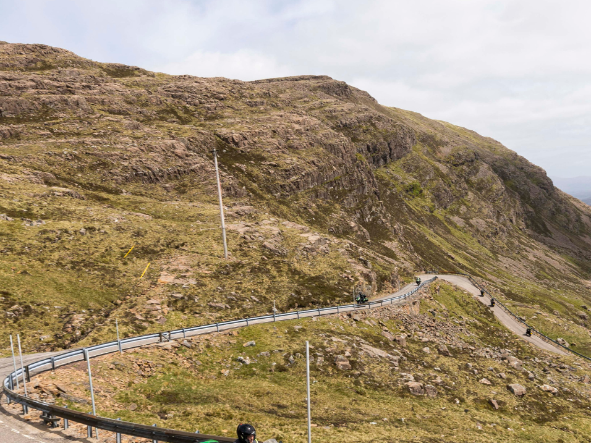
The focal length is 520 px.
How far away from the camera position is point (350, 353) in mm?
40198

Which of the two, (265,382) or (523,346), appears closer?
(265,382)

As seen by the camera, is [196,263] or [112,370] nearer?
[112,370]

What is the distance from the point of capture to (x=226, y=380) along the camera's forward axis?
108ft

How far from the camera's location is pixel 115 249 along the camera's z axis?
55.0 m

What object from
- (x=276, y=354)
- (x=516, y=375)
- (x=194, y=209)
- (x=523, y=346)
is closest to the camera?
(x=276, y=354)

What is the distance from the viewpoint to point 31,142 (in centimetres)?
8773

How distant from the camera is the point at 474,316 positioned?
6830 centimetres

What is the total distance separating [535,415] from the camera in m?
39.4

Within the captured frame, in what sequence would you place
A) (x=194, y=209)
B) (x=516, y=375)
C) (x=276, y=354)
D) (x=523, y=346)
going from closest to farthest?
(x=276, y=354)
(x=516, y=375)
(x=523, y=346)
(x=194, y=209)

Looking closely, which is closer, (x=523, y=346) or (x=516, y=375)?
(x=516, y=375)

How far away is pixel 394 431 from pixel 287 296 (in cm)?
2835

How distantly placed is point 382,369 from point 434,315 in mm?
20130

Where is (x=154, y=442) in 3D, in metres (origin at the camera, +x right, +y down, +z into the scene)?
(-4.49, 7.62, 17.52)

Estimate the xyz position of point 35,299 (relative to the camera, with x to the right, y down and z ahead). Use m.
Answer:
(-20.43, 7.19, 46.20)

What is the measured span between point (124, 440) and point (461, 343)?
134ft

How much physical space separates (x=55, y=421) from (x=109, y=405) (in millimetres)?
4960

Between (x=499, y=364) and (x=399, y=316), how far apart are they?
37.6 feet

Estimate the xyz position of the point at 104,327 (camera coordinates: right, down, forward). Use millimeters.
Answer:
(-14198, 8864, 42699)

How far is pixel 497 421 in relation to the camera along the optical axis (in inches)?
1368

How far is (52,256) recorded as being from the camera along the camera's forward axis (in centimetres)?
5239

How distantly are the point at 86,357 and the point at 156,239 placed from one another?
109 feet

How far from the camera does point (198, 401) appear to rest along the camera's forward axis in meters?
28.8
